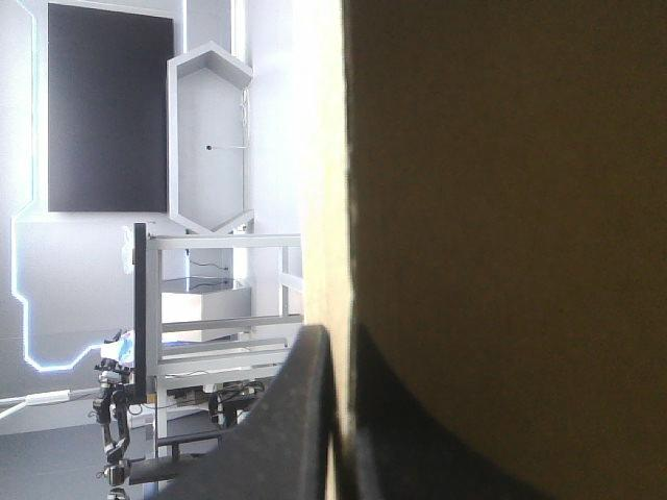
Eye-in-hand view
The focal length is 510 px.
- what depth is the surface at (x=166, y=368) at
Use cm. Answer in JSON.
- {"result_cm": 288.8}
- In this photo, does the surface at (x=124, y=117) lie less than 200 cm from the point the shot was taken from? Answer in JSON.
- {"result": false}
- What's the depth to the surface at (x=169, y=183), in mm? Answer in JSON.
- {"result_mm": 3370}
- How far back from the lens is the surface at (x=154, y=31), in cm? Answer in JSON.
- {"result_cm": 320.2}
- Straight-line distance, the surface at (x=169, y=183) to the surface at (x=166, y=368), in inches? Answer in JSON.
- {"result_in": 46.4}
